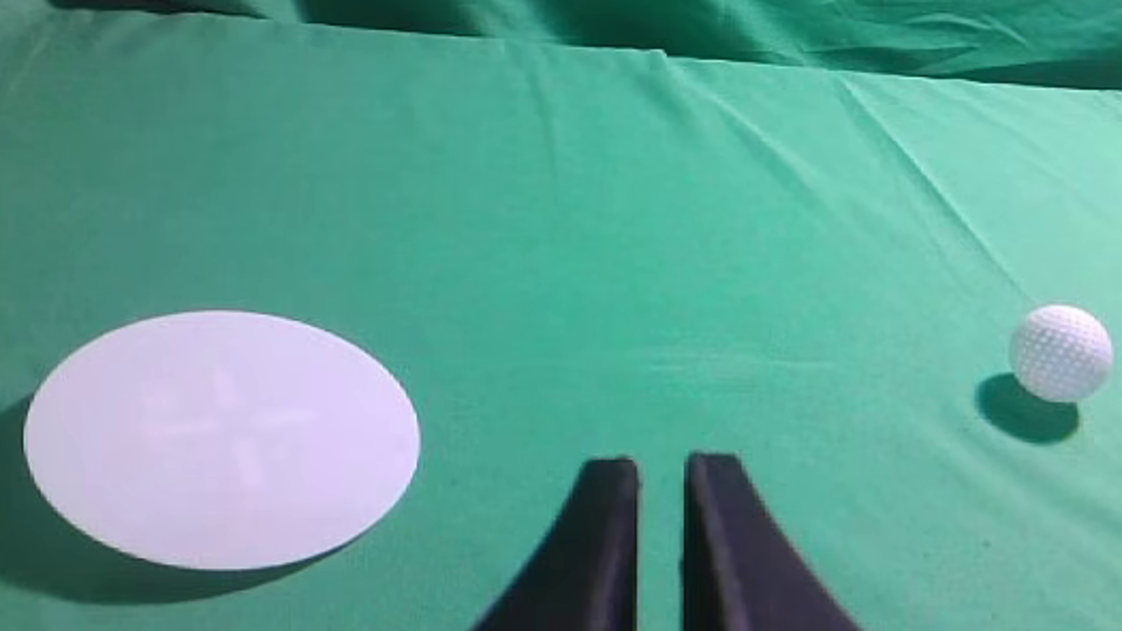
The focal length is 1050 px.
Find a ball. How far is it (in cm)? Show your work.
Pixel: (1063, 351)
Edges: (1062, 304), (1062, 403)
Apparent size = 403 − 304 = 99 px
Physical size ≈ 4.0 cm
Distance from the camera = focal length × physical size / apparent size = 1050 × 4.0 / 99 = 42.4 cm
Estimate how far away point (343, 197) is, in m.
0.491
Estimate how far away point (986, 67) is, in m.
0.813
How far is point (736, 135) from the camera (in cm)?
62.8
